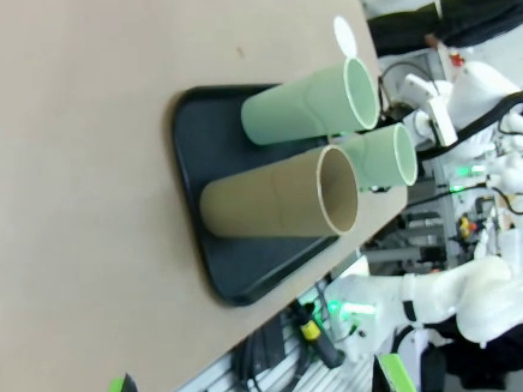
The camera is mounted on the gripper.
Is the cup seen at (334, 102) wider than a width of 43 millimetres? yes
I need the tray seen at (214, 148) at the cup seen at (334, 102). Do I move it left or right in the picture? right
